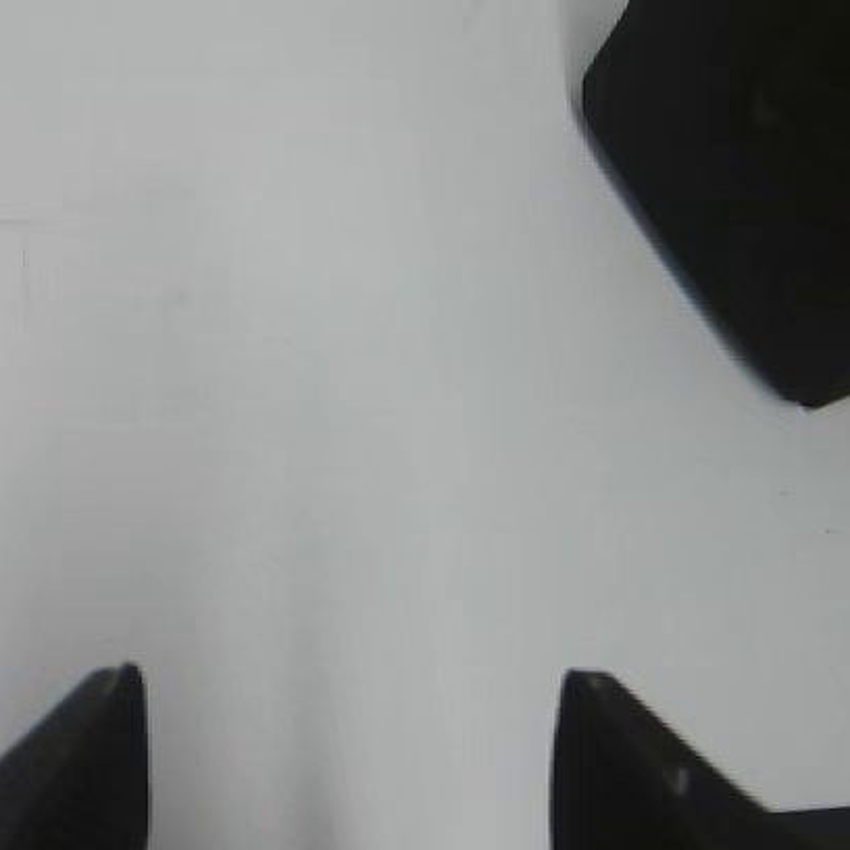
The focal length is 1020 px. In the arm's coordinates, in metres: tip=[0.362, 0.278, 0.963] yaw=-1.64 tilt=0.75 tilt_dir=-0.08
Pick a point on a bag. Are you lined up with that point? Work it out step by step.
Bag: pixel (828, 186)
Spot straight below the gripper: (333, 834)
Gap right in the picture ≈ 0.131 m
Gap up in the picture ≈ 0.164 m
Picture right, in the arm's axes = (cos(yaw), sin(yaw)) = (cos(-1.64), sin(-1.64)) = (-0.069, -0.998)
Picture up, in the arm's axes = (-sin(yaw), cos(yaw)) = (0.998, -0.069)
Move = gap right × picture right + gap up × picture up = 0.131 × (-0.069, -0.998) + 0.164 × (0.998, -0.069) = (0.155, -0.142) m
Goal = tip + move = (0.362, 0.278) + (0.155, -0.142) = (0.517, 0.136) m
Length of the move = √(0.155² + (-0.142)²) = 0.210 m
Lined up (within 0.02 m)? 0.210 ≥ 0.02, so no
